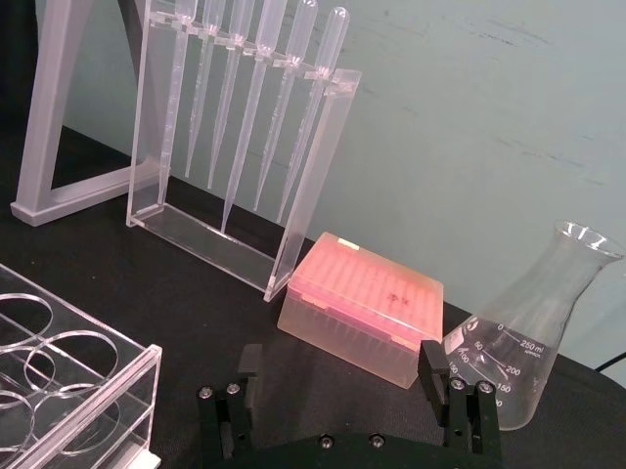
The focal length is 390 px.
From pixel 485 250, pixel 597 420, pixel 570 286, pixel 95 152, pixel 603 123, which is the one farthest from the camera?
pixel 485 250

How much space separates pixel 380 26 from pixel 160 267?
0.490 meters

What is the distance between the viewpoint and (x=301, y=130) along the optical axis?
0.933ft

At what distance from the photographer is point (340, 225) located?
2.393 ft

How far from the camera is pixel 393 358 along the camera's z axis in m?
0.278

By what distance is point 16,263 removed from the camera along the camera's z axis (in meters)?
0.284

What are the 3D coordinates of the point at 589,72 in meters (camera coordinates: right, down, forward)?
(0.375, -0.220, 0.516)

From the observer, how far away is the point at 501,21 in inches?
20.78

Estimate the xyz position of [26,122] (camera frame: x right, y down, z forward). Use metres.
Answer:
(-0.350, -0.139, 0.468)

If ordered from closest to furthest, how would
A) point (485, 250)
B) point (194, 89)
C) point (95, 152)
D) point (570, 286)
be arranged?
point (570, 286) → point (95, 152) → point (485, 250) → point (194, 89)

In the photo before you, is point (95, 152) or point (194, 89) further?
point (194, 89)

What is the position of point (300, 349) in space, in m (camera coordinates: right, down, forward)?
(-0.009, 0.086, 0.292)

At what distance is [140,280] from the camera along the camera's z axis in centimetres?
30.3

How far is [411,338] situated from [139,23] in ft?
1.103

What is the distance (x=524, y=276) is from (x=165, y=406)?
24.4 cm

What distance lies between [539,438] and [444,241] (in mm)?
414

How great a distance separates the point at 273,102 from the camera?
26.77 inches

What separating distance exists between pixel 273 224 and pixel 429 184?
32.8cm

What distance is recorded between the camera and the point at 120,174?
1.312ft

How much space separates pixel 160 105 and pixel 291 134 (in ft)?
1.308

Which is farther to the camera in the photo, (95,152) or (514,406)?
(95,152)

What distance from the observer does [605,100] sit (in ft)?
1.711
